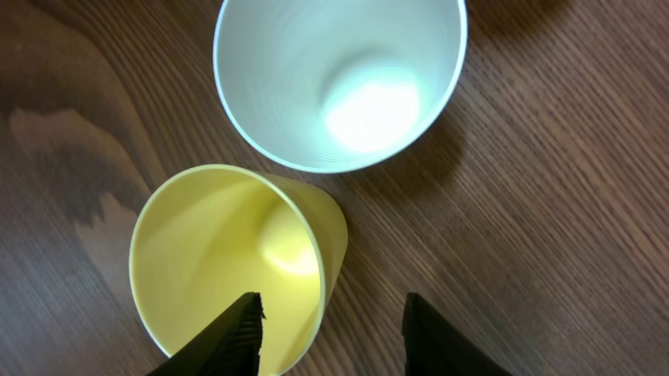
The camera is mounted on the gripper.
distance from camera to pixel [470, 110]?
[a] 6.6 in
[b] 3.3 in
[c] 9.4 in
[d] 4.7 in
[a]

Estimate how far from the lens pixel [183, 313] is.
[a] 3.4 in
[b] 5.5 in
[b]

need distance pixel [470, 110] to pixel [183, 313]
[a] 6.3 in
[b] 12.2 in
[a]

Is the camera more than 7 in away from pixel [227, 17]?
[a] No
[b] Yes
[a]

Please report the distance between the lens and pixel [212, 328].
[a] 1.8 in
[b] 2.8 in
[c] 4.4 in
[b]

